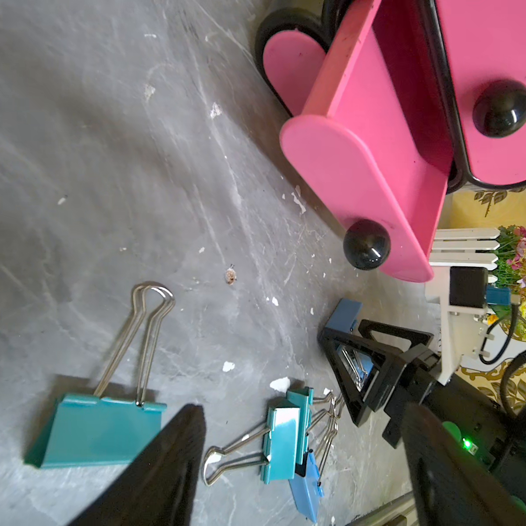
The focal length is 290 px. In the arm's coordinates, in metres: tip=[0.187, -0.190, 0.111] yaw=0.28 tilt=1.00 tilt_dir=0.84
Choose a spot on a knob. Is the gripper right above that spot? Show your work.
Knob: pixel (365, 238)
Where the gripper would land: (143, 355)
Error right in the picture ≈ 0.093 m
Error up in the picture ≈ 0.061 m
Picture right, in the arm's axes = (cos(yaw), sin(yaw)) = (cos(0.28), sin(0.28)) = (0.961, 0.276)
Picture up, in the arm's axes = (-sin(yaw), cos(yaw)) = (-0.276, 0.961)
Move = error right × picture right + error up × picture up = 0.093 × (0.961, 0.276) + 0.061 × (-0.276, 0.961) = (0.073, 0.084) m
Goal = tip + move = (0.187, -0.190) + (0.073, 0.084) = (0.260, -0.106) m
Distance to move = √(0.073² + 0.084²) = 0.111 m
Lined up (within 0.02 m)? 0.111 ≥ 0.02, so no
